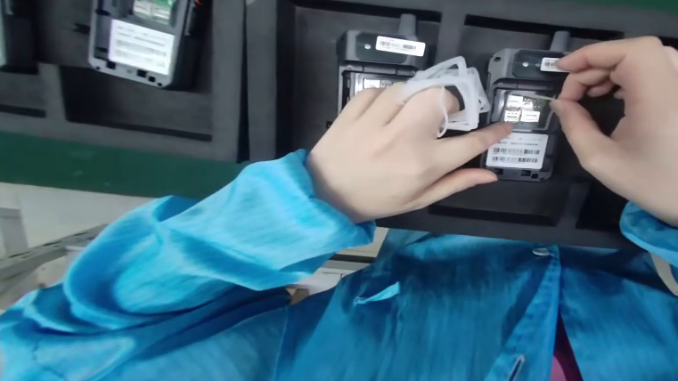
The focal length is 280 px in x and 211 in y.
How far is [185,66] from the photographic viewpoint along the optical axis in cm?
22.6

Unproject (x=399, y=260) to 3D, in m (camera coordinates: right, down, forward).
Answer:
(0.057, 0.086, 0.273)

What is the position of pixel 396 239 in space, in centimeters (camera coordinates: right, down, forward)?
(7.5, 8.4, 37.5)

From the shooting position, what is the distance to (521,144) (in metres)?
0.170

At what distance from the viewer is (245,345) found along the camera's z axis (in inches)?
8.20

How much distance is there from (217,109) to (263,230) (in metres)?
0.121

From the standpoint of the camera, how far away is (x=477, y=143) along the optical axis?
0.481 feet

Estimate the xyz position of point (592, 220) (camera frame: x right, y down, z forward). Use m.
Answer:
(0.187, 0.035, 0.169)

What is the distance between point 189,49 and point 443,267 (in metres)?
0.288

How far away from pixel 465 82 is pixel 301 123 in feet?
0.472

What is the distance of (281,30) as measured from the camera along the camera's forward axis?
189 mm

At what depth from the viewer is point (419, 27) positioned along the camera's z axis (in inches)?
6.41

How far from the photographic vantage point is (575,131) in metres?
0.125

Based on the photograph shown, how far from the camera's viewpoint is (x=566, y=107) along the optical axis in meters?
0.127

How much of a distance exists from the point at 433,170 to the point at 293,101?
0.454ft

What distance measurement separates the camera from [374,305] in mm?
212
